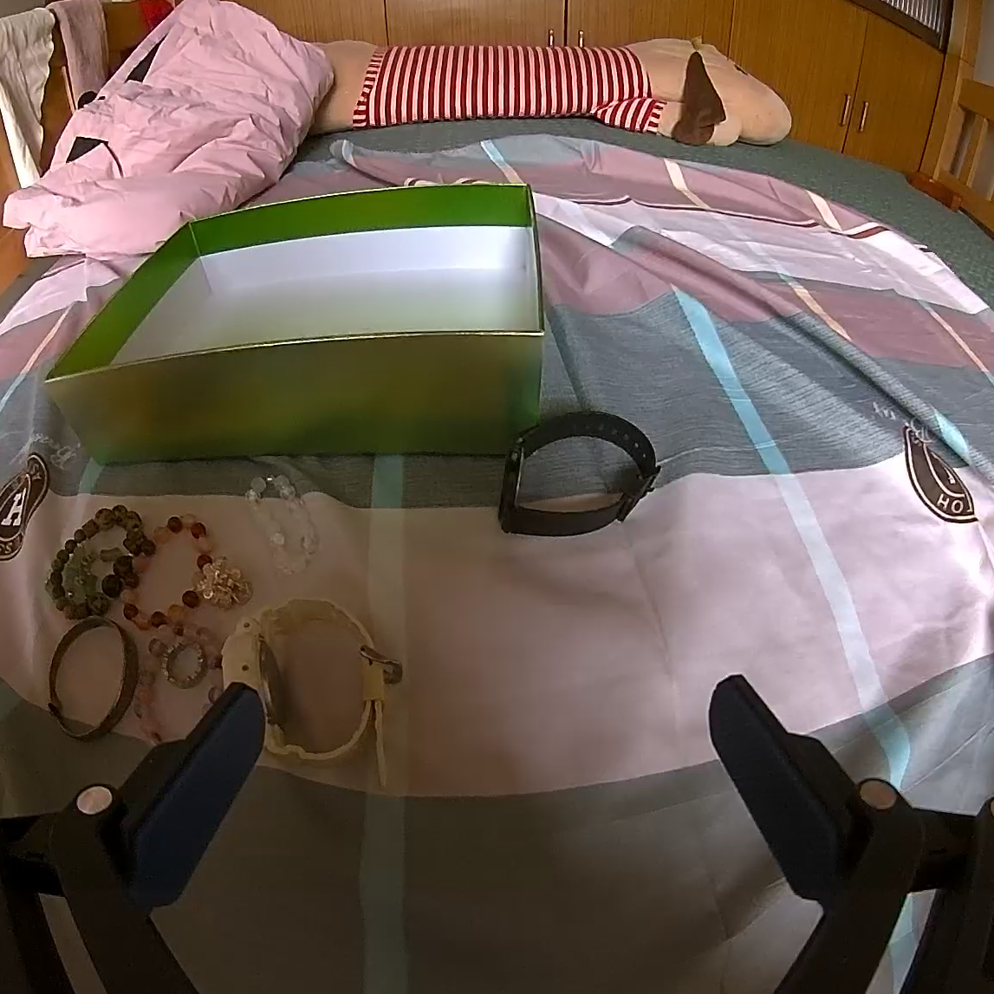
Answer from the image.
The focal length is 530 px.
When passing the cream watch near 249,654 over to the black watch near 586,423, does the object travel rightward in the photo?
Yes.
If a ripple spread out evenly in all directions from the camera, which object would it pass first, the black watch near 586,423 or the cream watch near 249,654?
The cream watch.
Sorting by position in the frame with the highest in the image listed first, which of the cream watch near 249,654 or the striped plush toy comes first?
The striped plush toy.
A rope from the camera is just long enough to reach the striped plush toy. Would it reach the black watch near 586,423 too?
Yes.
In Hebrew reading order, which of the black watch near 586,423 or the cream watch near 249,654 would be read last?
The cream watch.
